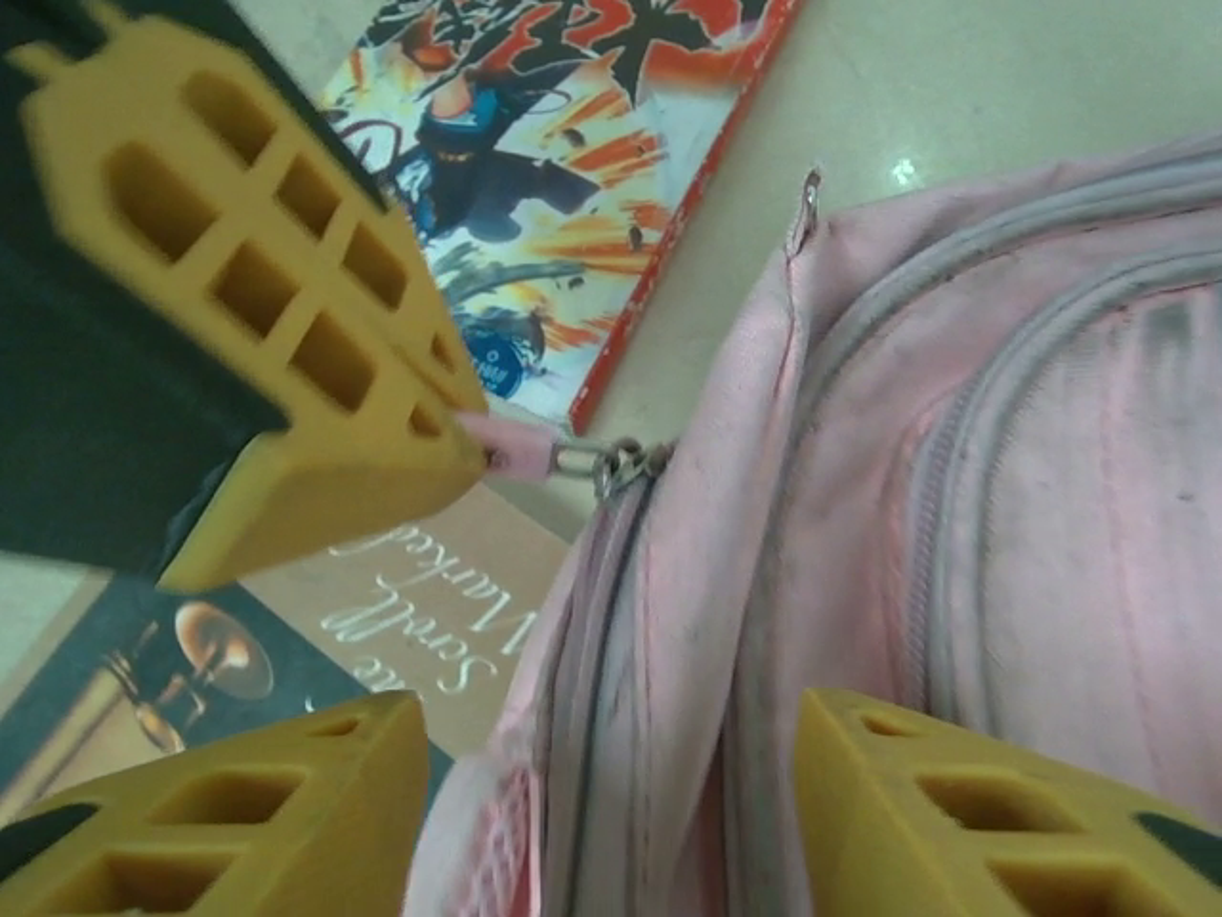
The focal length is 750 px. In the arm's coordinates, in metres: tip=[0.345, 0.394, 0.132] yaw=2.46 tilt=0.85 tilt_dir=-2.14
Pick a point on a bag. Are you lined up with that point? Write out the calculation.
Bag: at (936, 497)
Where the gripper would land, going straight down: (616, 726)
Gap right in the picture ≈ 0.048 m
Gap up in the picture ≈ 0.033 m
Picture right, in the arm's axes = (cos(yaw), sin(yaw)) = (cos(2.46), sin(2.46)) = (-0.777, 0.630)
Picture up, in the arm's axes = (-sin(yaw), cos(yaw)) = (-0.630, -0.777)
Move = gap right × picture right + gap up × picture up = 0.048 × (-0.777, 0.630) + 0.033 × (-0.630, -0.777) = (-0.058, 0.005) m
New position = tip + move = (0.345, 0.394) + (-0.058, 0.005) = (0.287, 0.399) m
Distance to move = √((-0.058)² + 0.005²) = 0.058 m
Lined up (within 0.02 m)? 0.058 ≥ 0.02, so no
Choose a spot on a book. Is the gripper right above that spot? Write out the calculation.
Book: at (545, 138)
Where the gripper would land, going straight down: (616, 726)
Gap right in the picture ≈ -0.036 m
Gap up in the picture ≈ 0.192 m
Picture right, in the arm's axes = (cos(yaw), sin(yaw)) = (cos(2.46), sin(2.46)) = (-0.777, 0.630)
Picture up, in the arm's axes = (-sin(yaw), cos(yaw)) = (-0.630, -0.777)
Move = gap right × picture right + gap up × picture up = -0.036 × (-0.777, 0.630) + 0.192 × (-0.630, -0.777) = (-0.093, -0.172) m
New position = tip + move = (0.345, 0.394) + (-0.093, -0.172) = (0.252, 0.222) m
Distance to move = √((-0.093)² + (-0.172)²) = 0.196 m
Lined up (within 0.02 m)? 0.196 ≥ 0.02, so no
